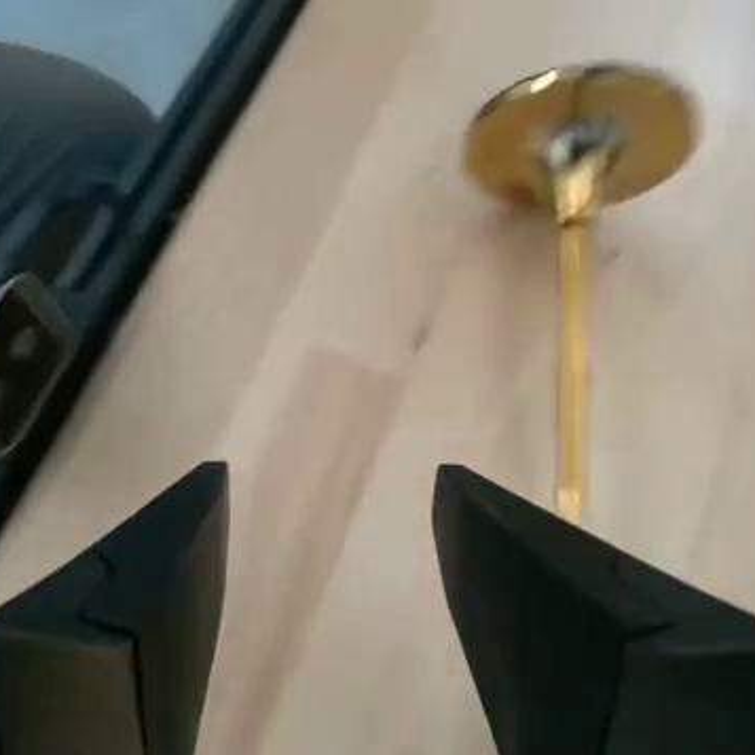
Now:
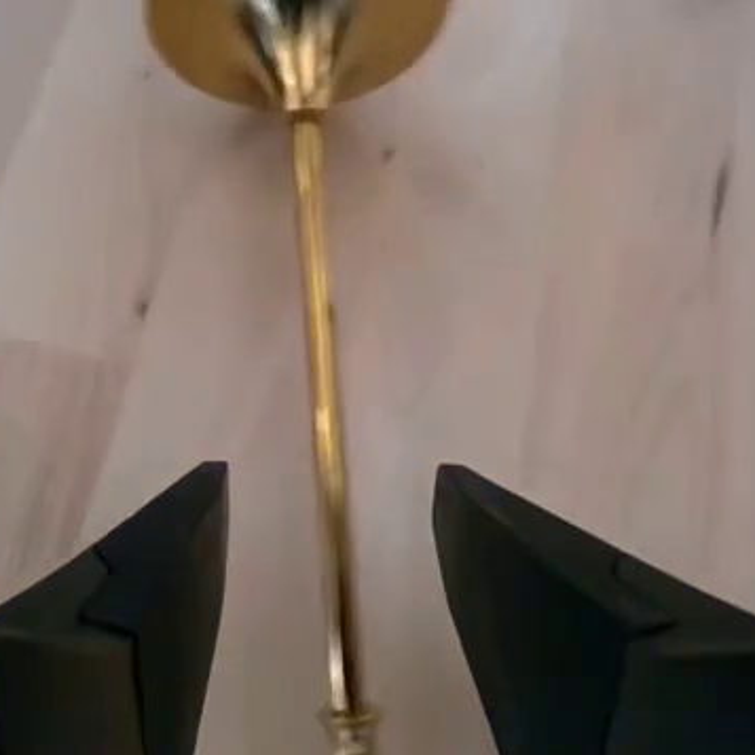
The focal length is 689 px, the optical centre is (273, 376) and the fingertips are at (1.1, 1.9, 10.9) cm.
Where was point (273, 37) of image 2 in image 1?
[560, 165]
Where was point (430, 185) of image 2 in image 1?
[648, 281]
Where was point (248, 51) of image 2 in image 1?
[533, 171]
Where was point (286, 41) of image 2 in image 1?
[570, 170]
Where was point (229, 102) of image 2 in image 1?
[497, 199]
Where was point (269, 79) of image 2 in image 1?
[544, 191]
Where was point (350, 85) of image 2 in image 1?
[605, 201]
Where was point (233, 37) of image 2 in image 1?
[528, 160]
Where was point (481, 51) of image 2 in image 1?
[697, 184]
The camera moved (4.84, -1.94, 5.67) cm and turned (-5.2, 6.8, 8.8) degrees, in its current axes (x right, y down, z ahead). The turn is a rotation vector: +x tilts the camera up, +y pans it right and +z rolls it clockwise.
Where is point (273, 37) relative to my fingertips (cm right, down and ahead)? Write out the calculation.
Same point in image 1: (560, 165)
Lens distortion: small
Without the rotation = (560, 165) rotated by (5.2, -6.8, -8.8) degrees = (437, 69)
Shift in x = 437 - 273 = 164 px
Pixels from centre = 437 - 273 = 164 px
Depth = (focal length * move right - pixels from centre * move ahead) / shift = (689 * 4.84 - 164 * 5.67) / 164 = (3334.76 - 929.88) / 164 = 2404.88 / 164 = 14.7 cm
Right of the camera = (x - centre x) * depth / focal length = (273 - 273) * 14.7 / 689 = 0.0 cm
Down from the camera = (y - centre y) * depth / focal length = (37 - 376) * 14.7 / 689 = -7.2 cm
Offset = (right, down, depth) - fingertips = (0.0, -7.2, 14.7) - (1.1, 1.9, 10.9) = (-1.1, -9.1, 3.8) cm
Is that point where the fingertips would close? no
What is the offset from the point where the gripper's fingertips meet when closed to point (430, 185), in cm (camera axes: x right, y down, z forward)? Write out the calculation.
Same point in image 1: (648, 281)
Lens distortion: small
Without the rotation = (648, 281) rotated by (5.2, -6.8, -8.8) degrees = (532, 175)
Shift in x = 532 - 430 = 102 px
Pixels from centre = 532 - 273 = 259 px
Depth = (focal length * move right - pixels from centre * move ahead) / shift = (689 * 4.84 - 259 * 5.67) / 102 = (3334.76 - 1468.53) / 102 = 1866.23 / 102 = 18.3 cm
Right of the camera = (x - centre x) * depth / focal length = (430 - 273) * 18.3 / 689 = 4.2 cm
Down from the camera = (y - centre y) * depth / focal length = (185 - 376) * 18.3 / 689 = -5.1 cm
Offset = (right, down, depth) - fingertips = (4.2, -5.1, 18.3) - (1.1, 1.9, 10.9) = (3.1, -7.0, 7.4) cm
Is that point where the fingertips would close? no
